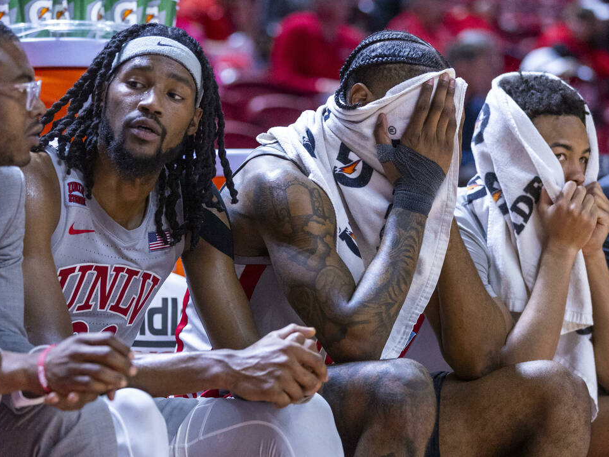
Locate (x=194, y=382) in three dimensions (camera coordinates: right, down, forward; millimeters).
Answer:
(-254, 357, 4077)

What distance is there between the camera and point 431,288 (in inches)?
206

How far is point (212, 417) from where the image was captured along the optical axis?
14.5 feet

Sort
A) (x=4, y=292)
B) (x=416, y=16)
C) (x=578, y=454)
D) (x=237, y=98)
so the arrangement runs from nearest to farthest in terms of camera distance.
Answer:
(x=4, y=292) < (x=578, y=454) < (x=237, y=98) < (x=416, y=16)

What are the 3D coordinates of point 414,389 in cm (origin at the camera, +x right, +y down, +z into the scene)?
(27, 40, 433)

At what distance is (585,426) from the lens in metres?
4.90

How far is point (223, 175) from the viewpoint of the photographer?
663 cm

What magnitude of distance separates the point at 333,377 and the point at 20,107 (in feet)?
3.97

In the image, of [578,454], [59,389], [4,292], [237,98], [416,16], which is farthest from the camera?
[416,16]

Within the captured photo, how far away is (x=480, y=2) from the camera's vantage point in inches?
748

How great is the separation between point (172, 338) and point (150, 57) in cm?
147

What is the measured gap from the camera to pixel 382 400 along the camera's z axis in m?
4.33

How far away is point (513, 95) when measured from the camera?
20.3 feet

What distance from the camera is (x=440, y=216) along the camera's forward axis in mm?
5401

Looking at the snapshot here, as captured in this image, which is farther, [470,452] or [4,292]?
[470,452]

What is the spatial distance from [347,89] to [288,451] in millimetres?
1810

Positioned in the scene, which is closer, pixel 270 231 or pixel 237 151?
pixel 270 231

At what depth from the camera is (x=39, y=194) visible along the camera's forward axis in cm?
471

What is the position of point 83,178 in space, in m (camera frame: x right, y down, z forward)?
(-0.64, -0.14, 5.08)

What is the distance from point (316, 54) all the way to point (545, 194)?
28.7 ft

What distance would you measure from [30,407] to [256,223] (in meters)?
1.67

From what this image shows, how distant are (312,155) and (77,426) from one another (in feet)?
6.64
